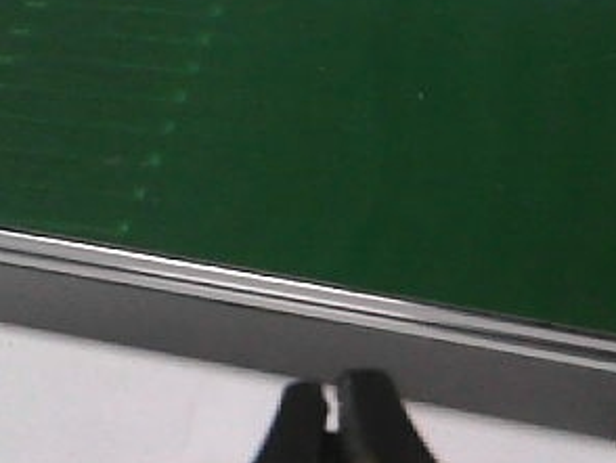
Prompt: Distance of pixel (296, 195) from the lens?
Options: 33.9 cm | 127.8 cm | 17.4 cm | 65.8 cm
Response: 33.9 cm

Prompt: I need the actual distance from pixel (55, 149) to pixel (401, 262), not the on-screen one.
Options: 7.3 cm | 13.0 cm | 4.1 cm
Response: 13.0 cm

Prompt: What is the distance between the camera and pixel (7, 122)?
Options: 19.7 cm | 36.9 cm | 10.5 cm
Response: 36.9 cm

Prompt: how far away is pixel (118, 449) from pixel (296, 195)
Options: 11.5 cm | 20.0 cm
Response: 11.5 cm

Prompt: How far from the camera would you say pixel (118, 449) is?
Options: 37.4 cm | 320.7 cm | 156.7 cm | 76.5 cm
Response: 37.4 cm

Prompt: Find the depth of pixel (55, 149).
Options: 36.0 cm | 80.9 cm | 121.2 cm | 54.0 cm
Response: 36.0 cm

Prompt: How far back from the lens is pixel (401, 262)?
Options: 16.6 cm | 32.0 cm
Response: 32.0 cm

